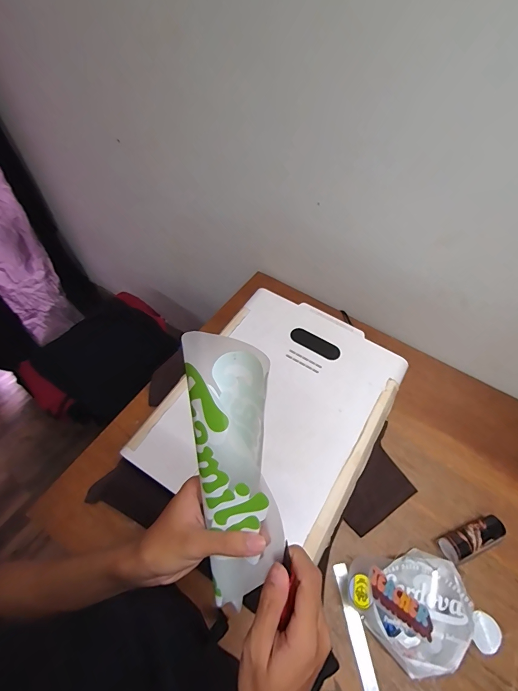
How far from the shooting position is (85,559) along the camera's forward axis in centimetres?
33.7

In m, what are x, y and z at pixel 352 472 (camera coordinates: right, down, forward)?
(0.177, 0.241, 0.643)

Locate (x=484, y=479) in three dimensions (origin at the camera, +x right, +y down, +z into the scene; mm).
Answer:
(538, 322, 808)

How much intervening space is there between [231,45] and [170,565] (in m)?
1.322

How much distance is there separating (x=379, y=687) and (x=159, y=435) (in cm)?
59.7

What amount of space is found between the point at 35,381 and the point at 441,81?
4.608 feet

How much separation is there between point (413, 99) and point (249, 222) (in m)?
1.191

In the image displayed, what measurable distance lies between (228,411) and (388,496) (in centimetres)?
63.3

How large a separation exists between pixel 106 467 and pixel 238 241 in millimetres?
1438

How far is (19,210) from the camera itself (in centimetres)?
160.5

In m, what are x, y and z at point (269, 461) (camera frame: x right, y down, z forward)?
(0.021, 0.216, 0.636)

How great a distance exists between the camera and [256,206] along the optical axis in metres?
1.743

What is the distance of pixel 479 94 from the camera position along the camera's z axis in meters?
0.657

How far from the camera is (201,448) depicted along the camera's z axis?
0.956ft

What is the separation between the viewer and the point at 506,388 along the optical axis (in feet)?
3.136

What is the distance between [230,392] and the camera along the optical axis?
319 mm

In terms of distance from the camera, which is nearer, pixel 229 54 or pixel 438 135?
pixel 438 135

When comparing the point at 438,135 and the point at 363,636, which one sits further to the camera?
the point at 438,135

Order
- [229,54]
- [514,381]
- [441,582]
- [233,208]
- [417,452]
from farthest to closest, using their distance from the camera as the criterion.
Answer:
[233,208], [229,54], [514,381], [417,452], [441,582]

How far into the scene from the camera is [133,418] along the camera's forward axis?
0.848 m

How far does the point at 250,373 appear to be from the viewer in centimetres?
30.7

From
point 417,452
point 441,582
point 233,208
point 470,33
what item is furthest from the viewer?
point 233,208

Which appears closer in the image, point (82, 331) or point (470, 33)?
point (470, 33)
